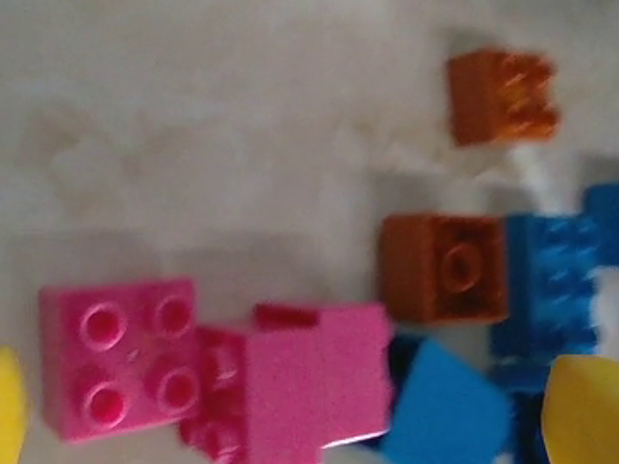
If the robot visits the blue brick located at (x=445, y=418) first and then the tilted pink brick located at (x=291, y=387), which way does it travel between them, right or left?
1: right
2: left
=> 2
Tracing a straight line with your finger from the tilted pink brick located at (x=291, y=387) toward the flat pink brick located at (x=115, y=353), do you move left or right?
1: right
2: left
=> 2
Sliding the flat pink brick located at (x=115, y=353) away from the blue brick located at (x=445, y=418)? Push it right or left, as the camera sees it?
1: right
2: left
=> 2
